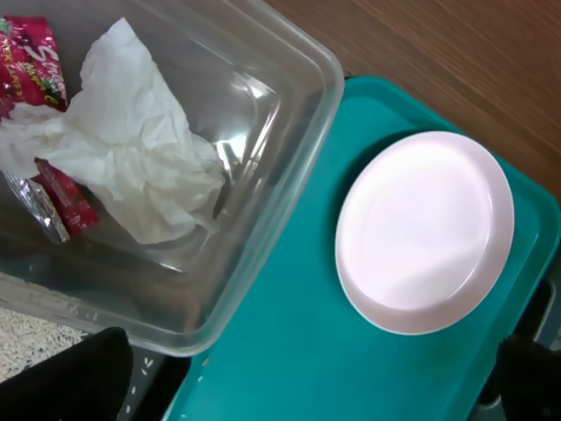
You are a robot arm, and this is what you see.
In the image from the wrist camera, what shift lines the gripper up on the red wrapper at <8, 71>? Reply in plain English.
18.1 cm to the left and 4.9 cm up in the gripper's frame.
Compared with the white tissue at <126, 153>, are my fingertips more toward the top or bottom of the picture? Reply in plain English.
The fingertips are nearer the bottom of the picture than the white tissue at <126, 153>.
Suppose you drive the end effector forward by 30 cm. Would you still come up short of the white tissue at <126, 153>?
no
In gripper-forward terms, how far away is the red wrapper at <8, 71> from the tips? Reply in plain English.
16.6 cm ahead.
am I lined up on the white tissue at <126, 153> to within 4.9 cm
no
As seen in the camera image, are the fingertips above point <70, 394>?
Yes.
